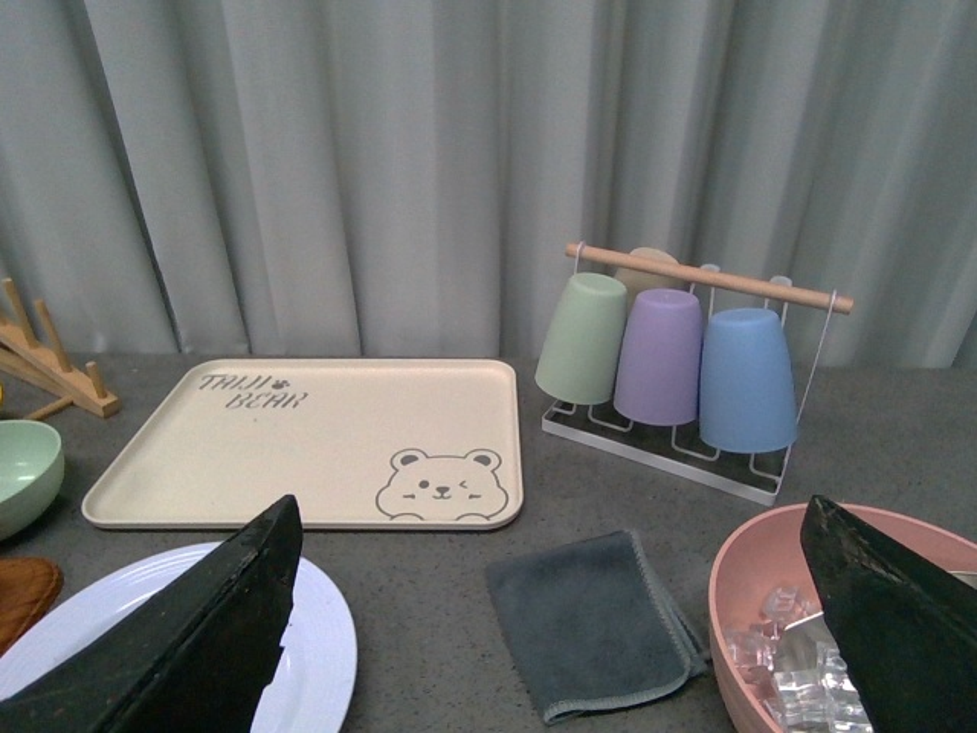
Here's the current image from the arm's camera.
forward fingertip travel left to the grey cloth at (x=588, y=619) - 0.21 meters
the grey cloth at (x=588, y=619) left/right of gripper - Right
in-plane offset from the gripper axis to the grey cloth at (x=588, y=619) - 0.06 meters right / 0.29 meters down
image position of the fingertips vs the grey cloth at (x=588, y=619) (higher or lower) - Higher
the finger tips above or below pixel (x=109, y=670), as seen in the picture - Above
